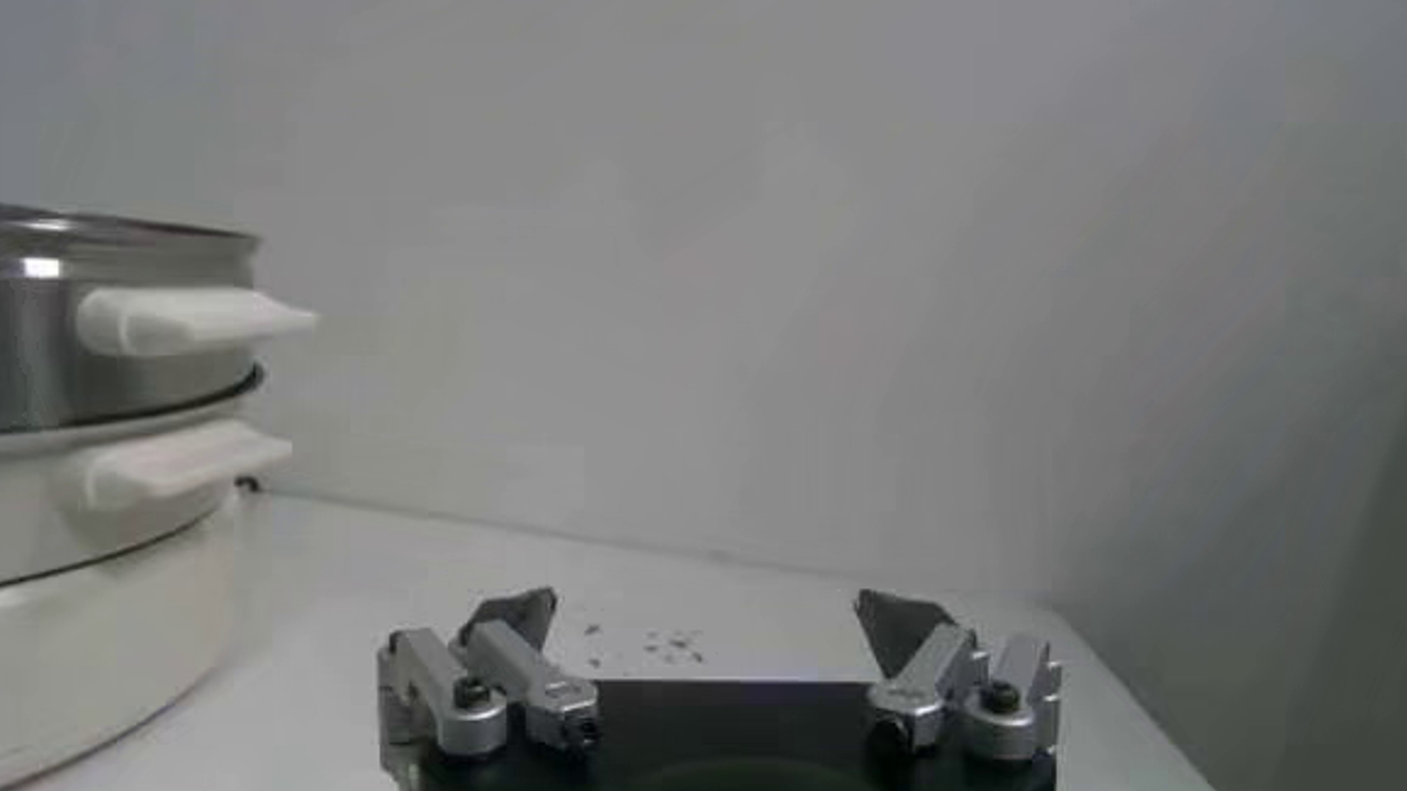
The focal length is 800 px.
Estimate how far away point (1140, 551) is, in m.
0.607
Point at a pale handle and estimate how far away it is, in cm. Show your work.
Position in the image: (188, 320)
Edge pixels: (76, 322), (315, 322)
Span in the image = 315 − 76 = 239 px
Actual span ≈ 9.4 cm
Depth = focal length × actual span ÷ span in the image = 800 × 9.4 ÷ 239 = 31.5 cm
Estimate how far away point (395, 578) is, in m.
0.551
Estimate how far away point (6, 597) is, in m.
0.293
